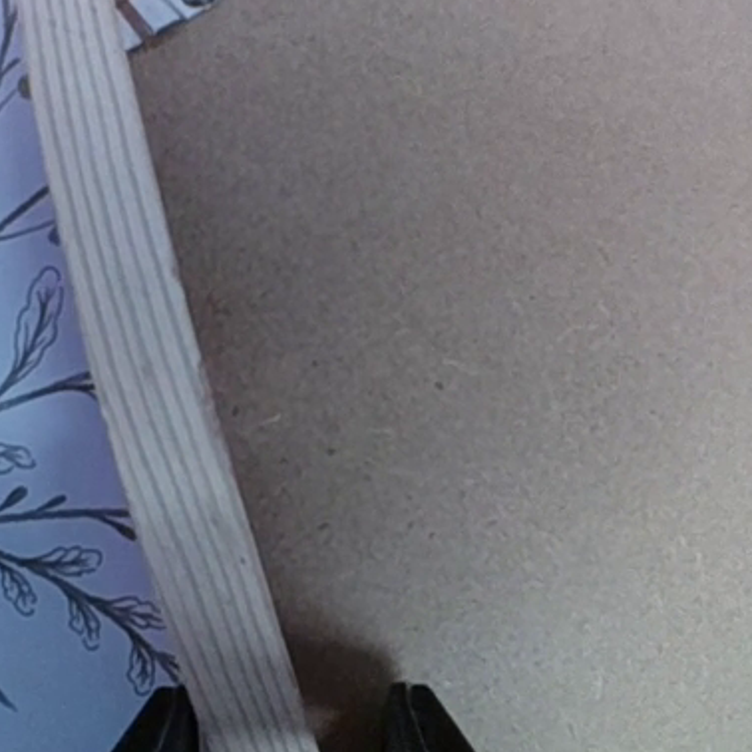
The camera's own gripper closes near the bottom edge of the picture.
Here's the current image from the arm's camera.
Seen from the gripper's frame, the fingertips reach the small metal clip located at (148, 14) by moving 2.4 centimetres to the left, 9.7 centimetres up and 5.3 centimetres forward.
